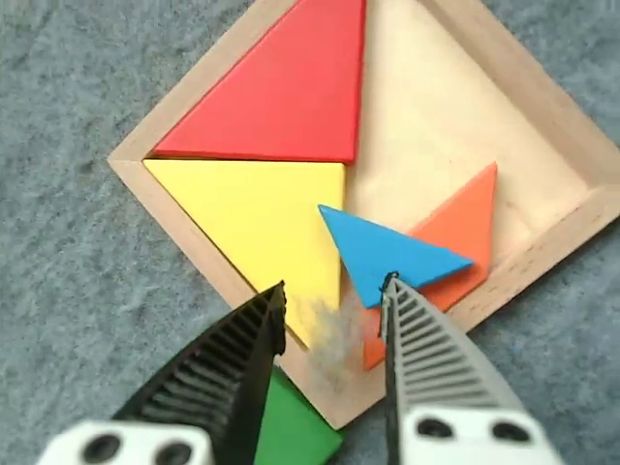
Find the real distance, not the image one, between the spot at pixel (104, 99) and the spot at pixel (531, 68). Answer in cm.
14.1 cm
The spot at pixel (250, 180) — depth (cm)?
14.1 cm
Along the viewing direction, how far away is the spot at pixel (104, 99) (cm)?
15.8 cm
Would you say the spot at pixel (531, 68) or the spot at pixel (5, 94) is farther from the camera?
the spot at pixel (5, 94)
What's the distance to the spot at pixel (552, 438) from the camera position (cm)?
13.9 cm
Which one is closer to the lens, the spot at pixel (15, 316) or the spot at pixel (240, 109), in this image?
the spot at pixel (240, 109)
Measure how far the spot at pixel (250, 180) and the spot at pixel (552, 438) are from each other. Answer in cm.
12.6 cm
